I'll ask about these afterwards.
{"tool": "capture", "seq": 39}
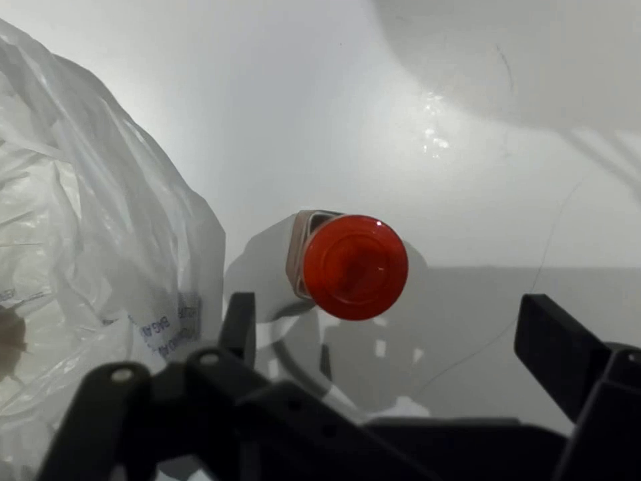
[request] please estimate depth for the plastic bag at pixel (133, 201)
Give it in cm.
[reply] about 23.8 cm
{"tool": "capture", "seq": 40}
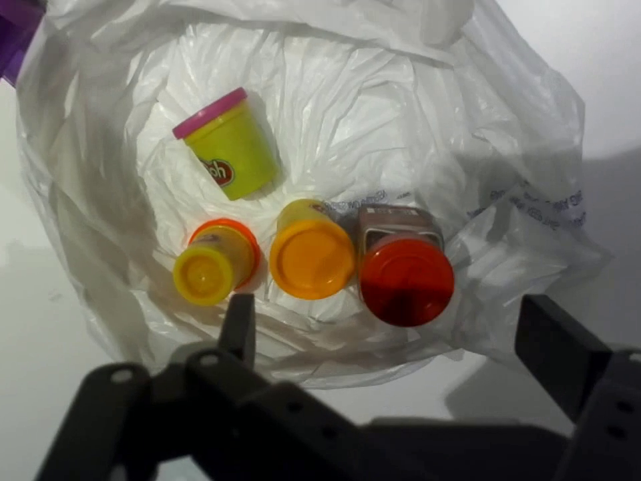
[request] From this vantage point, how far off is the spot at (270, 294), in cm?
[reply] about 34.6 cm
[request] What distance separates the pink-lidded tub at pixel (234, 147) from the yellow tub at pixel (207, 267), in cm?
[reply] about 7.3 cm
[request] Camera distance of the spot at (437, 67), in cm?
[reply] about 30.3 cm
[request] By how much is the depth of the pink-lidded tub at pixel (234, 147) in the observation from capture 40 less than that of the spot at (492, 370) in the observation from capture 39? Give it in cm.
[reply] 4.5 cm
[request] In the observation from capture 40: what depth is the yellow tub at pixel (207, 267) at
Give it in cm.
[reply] about 28.9 cm
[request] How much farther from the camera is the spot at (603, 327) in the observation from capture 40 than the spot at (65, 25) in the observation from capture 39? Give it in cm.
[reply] 6.4 cm
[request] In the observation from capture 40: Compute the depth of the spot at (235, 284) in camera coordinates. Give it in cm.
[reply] about 30.1 cm
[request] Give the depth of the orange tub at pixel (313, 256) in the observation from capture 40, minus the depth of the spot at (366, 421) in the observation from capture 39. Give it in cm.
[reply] -4.5 cm
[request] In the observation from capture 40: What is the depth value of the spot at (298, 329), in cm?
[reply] about 33.7 cm
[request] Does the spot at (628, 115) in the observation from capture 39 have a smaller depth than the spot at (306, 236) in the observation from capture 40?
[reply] nope
